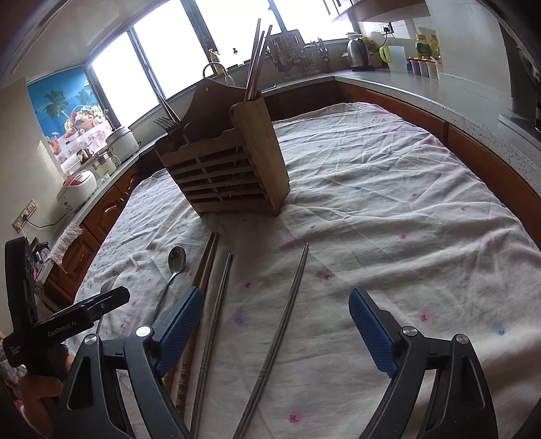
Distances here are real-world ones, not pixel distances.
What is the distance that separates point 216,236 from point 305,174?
0.154 m

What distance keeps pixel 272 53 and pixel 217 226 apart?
149.5 cm

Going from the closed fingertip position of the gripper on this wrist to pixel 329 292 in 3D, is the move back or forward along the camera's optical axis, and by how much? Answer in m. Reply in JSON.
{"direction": "forward", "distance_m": 0.032}

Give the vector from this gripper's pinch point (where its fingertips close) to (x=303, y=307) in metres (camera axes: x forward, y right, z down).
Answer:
(0.031, 0.022, 0.025)

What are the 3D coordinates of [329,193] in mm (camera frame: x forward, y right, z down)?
(248, 68, -47)

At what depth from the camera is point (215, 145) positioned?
0.202 m

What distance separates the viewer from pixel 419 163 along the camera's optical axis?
228 millimetres

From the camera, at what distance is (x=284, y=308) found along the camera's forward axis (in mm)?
165

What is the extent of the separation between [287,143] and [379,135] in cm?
18.9

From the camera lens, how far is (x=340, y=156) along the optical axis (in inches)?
11.95

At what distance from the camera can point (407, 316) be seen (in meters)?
0.121

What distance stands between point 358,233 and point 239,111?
0.165 metres

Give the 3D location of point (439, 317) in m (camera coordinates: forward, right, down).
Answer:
(0.108, 0.122, 0.064)

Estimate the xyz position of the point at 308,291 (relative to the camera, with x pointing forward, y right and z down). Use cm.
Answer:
(16.9, 2.8, 5.0)

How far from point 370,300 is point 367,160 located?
0.242 metres

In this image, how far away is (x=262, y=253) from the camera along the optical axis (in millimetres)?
217

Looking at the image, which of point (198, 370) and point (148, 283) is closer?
point (198, 370)

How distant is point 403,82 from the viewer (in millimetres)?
448

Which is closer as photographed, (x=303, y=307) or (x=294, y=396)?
(x=294, y=396)

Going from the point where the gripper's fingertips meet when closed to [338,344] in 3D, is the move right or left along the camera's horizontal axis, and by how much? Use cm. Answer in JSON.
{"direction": "right", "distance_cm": 4.5}

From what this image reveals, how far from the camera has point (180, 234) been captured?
0.988 ft

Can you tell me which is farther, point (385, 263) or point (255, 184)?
point (255, 184)

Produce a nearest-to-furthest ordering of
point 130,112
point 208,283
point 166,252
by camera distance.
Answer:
point 208,283 → point 166,252 → point 130,112

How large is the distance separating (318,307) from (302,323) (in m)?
0.018

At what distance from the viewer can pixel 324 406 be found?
3.89 inches

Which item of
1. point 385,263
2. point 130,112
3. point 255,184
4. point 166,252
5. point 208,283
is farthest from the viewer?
point 130,112

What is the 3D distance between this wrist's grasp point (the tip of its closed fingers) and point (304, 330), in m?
0.047
